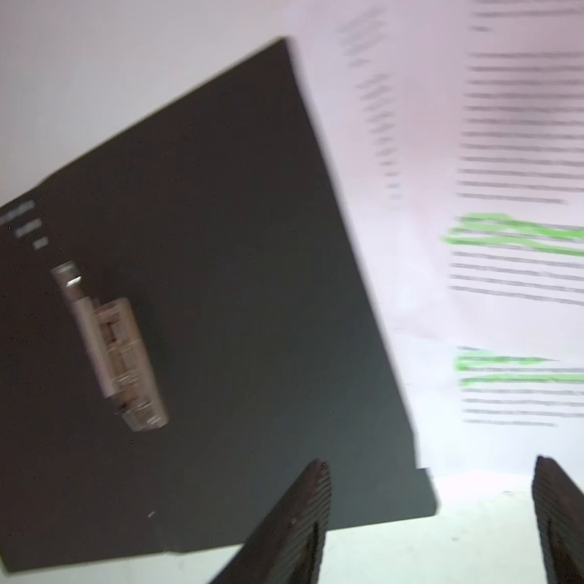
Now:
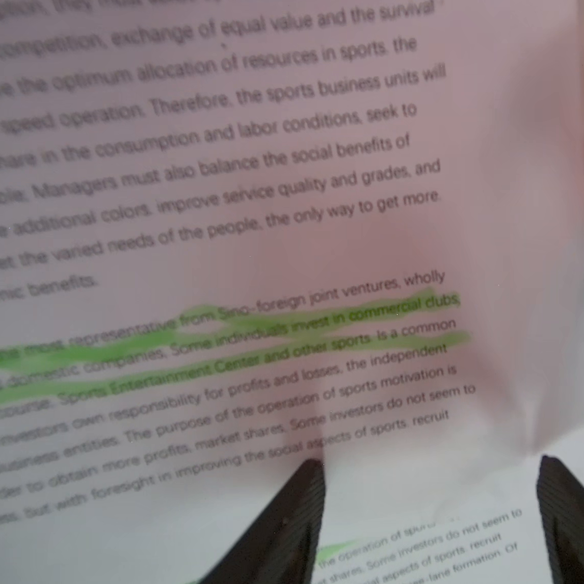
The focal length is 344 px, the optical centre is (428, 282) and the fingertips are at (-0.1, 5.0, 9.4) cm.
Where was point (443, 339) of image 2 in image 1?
out of view
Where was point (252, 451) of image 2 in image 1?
out of view
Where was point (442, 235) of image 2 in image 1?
out of view
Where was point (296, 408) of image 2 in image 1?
out of view
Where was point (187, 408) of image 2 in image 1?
[576, 270]
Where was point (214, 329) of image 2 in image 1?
out of view
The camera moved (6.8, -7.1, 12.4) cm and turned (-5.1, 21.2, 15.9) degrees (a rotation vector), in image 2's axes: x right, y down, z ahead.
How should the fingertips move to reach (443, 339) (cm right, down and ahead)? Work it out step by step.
In image 1: out of view, so can't triangulate
Estimated depth: about 10.3 cm
Right of the camera = (x - centre x) * depth / focal length = (443 - 428) * 10.3 / 344 = 0.4 cm
Down from the camera = (y - centre y) * depth / focal length = (339 - 282) * 10.3 / 344 = 1.7 cm
Offset = (right, down, depth) - fingertips = (0.4, 1.7, 10.3) - (-0.1, 5.0, 9.4) = (0.5, -3.3, 0.9) cm
Is that point where the fingertips would close? no
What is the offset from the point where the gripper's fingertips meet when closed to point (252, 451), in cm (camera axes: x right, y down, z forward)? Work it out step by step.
In image 1: out of view, so can't triangulate
Estimated depth: about 10.1 cm
Right of the camera: about -5.2 cm
Down from the camera: about 4.6 cm
Offset = (right, down, depth) - fingertips = (-5.2, 4.6, 10.1) - (-0.1, 5.0, 9.4) = (-5.1, -0.4, 0.7) cm
Is that point where the fingertips would close? no
